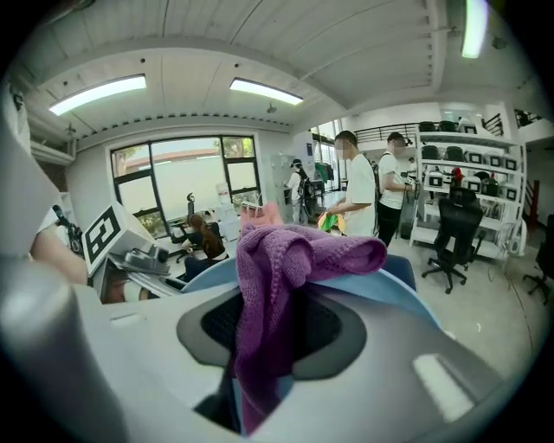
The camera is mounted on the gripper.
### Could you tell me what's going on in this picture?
A gripper holds a purple cloth up close in a bright workshop-like room, with several people, office chairs and a white shelf unit in the background.

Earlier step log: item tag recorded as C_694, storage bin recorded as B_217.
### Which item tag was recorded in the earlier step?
C_694

### how far is the cloth at (277, 276) from pixel (286, 180) in real life
Tell me briefly.
Around 359 centimeters, point to point.

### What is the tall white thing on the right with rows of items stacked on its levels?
It's a shelving unit.

### What's the camera's distance to the cloth at (277, 276)? Tell me briefly.
Roughly 7 centimeters from the viewpoint.

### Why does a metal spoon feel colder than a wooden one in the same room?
Metal conducts heat away from your hand faster than wood does.

### Compute the depth of pixel (184, 128) in camera coordinates. Answer in a sentence.
It's about 228 centimeters away.

